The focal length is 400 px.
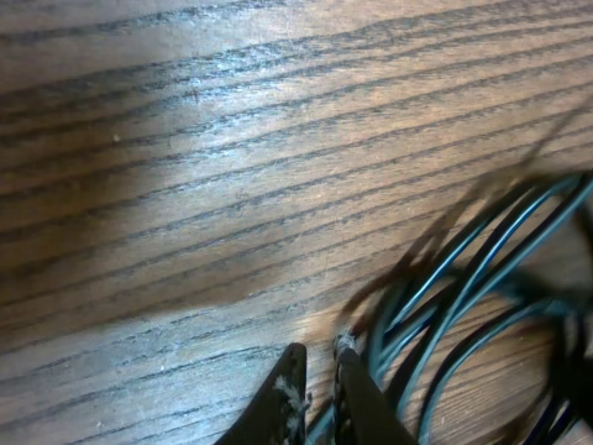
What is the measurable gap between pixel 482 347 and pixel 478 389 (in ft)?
0.07

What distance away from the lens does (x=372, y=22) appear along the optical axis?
10.3 cm

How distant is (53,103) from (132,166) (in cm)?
1.8

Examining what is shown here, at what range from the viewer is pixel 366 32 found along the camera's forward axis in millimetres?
103

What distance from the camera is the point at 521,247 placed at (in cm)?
14.6

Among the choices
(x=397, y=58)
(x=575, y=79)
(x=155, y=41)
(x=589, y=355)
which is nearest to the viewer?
(x=155, y=41)

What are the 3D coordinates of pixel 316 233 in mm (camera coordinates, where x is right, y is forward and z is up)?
(6, 113, -3)

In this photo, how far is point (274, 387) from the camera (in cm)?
7.2

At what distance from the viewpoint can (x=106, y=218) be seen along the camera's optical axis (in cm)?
9.2

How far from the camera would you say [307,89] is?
0.333ft

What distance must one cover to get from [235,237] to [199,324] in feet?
0.08

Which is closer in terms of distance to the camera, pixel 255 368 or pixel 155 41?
pixel 155 41

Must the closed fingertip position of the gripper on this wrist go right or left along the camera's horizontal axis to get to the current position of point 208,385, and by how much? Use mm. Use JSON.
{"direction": "left", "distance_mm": 31}

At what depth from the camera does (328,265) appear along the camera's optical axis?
0.12m

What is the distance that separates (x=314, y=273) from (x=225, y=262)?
0.087 ft

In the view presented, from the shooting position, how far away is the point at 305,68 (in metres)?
0.10

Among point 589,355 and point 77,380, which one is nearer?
point 77,380

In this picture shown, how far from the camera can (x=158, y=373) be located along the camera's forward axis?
106 millimetres

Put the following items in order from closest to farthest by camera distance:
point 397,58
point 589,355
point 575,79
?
1. point 397,58
2. point 575,79
3. point 589,355

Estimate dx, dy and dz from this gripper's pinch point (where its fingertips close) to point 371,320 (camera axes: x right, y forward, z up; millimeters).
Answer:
(18, 34, 2)

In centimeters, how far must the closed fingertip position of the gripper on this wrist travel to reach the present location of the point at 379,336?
3.9

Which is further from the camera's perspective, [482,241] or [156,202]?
[482,241]

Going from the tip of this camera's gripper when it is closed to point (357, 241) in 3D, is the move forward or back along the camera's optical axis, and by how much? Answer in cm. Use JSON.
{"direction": "forward", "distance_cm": 2.4}

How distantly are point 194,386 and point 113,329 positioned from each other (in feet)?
0.09

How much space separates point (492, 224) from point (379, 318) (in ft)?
0.18

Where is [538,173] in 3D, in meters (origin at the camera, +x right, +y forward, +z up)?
(0.090, 0.143, 0.018)

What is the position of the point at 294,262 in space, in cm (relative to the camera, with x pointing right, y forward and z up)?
(0.0, 11.3, -1.1)
